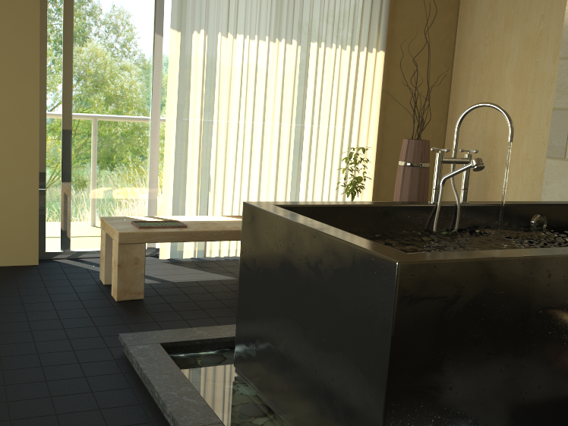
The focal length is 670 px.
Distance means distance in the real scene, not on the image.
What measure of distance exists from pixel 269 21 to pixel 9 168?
2.08m

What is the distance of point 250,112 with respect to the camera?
4.91 meters

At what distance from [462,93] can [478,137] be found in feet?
1.39

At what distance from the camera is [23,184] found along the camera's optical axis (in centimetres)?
434

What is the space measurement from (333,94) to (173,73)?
1.27 meters

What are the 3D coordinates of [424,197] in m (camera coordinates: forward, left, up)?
(4.77, -0.98, 0.11)

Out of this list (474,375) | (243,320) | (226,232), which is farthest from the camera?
(226,232)

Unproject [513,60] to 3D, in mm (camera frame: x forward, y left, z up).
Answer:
(5077, -1693, 1127)

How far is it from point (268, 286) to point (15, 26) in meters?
2.73

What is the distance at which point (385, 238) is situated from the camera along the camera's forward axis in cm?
272

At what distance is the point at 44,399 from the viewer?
2.49 meters

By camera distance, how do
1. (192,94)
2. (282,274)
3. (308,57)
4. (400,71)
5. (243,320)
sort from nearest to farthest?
(282,274), (243,320), (192,94), (308,57), (400,71)

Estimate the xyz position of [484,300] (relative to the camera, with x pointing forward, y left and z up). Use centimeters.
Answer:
(193, -57, -25)

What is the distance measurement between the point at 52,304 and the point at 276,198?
6.60ft

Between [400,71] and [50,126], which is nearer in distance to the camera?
[50,126]

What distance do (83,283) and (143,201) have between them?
97 centimetres

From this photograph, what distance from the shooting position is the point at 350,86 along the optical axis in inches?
206

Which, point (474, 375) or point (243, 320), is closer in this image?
point (474, 375)

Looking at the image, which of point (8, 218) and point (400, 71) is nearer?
point (8, 218)

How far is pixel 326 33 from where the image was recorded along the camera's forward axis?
507cm

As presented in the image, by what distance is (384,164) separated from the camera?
5543mm

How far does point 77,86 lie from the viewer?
4547 mm

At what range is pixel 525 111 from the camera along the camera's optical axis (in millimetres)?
4980
